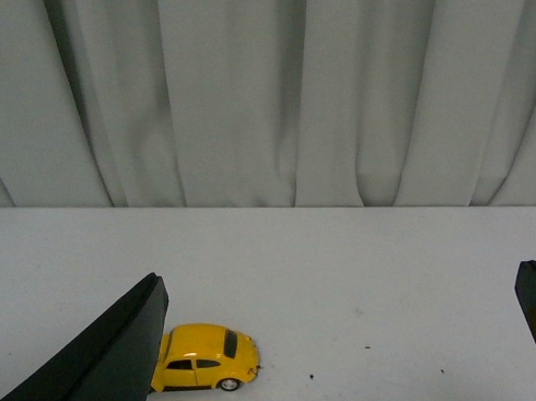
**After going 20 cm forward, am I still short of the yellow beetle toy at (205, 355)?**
No.

